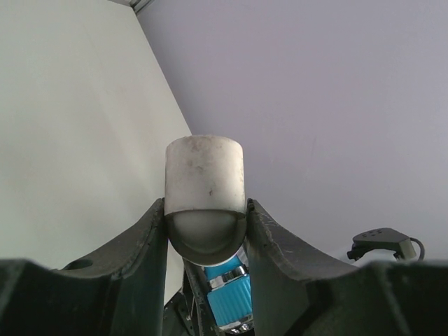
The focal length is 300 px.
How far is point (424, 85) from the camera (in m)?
0.661
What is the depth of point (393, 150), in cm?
72.0
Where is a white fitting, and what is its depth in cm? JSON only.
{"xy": [205, 195], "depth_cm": 11.6}
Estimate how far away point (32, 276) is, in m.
0.035
